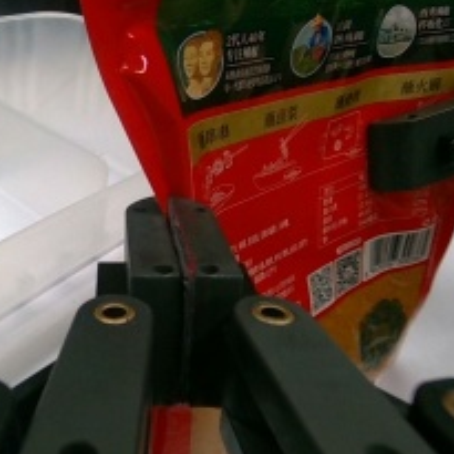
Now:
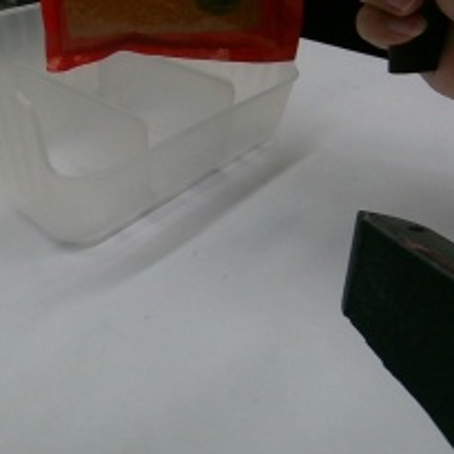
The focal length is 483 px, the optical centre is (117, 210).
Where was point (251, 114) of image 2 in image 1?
[136, 191]
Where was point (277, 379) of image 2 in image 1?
out of view
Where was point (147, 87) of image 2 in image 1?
[12, 148]
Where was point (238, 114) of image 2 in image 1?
[115, 194]
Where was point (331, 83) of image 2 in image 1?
hidden
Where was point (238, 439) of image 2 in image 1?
out of view
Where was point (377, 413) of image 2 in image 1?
out of view
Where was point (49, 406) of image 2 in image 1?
out of view
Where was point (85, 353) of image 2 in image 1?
out of view
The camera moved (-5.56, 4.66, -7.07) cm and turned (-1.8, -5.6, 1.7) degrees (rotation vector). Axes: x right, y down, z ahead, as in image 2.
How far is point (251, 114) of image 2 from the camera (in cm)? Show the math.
Same point in image 1: (136, 191)
Lens distortion: small
Corrected for the turn = (136, 191) rotated by (1.8, 5.6, -1.7) degrees = (183, 174)
Disparity in x = 183 - 251 = -68 px
Pixels from centre = 183 - 117 = 66 px
Depth = (focal length × move right - pixels from centre × move ahead) / disparity = (483 × (-5.56) - 66 × (-7.07)) / (-68) = (-2685.48 - (-466.62)) / (-68) = -2218.86 / (-68) = 32.6 cm
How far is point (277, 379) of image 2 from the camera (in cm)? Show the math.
Same point in image 1: out of view, so can't triangulate
Depth by eye ≈ 20.5 cm
